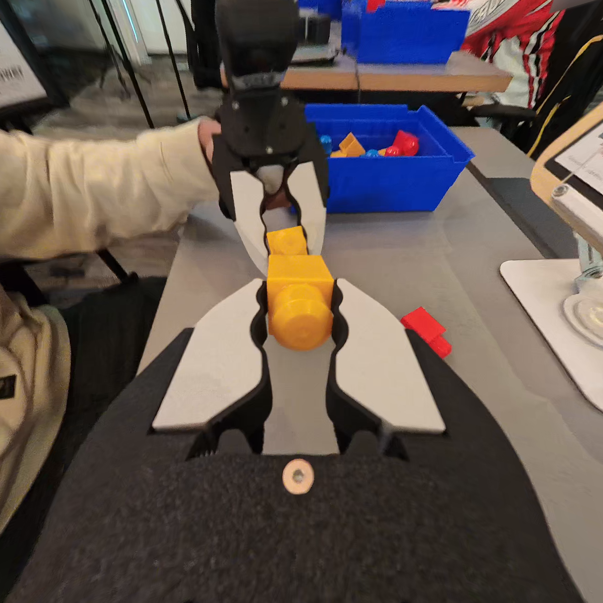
Of the two, the cream sleeve near column 104, row 189 and the blue bin near column 391, row 186, the one nearest the camera is the cream sleeve.
In camera coordinates, the spot at pixel column 42, row 403 has a depth of 34.9cm.
The estimated distance from the spot at pixel column 252, row 527 to the blue bin near column 391, row 186 is 45.7cm.
Measured from the camera, the orange mega block near column 298, row 293 is 11.0cm away.
